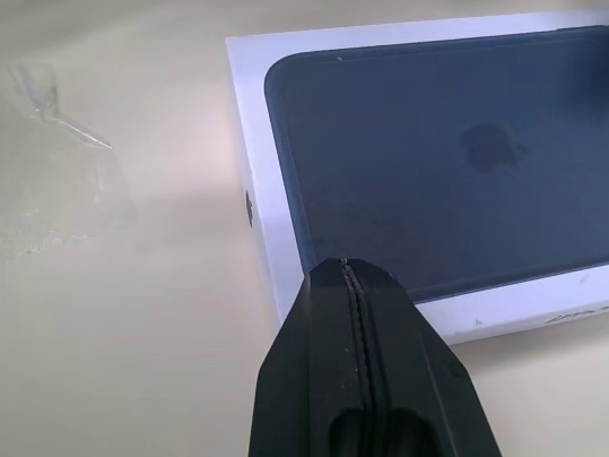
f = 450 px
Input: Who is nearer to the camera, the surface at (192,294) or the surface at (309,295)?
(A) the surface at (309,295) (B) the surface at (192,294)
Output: (A) the surface at (309,295)
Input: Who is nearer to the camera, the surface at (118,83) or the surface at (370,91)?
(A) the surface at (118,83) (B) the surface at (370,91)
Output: (B) the surface at (370,91)
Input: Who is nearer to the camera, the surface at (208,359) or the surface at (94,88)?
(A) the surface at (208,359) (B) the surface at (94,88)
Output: (A) the surface at (208,359)
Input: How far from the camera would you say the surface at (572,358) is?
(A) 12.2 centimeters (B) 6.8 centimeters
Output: (A) 12.2 centimeters
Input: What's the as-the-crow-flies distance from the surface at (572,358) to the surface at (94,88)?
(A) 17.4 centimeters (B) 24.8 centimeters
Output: (A) 17.4 centimeters
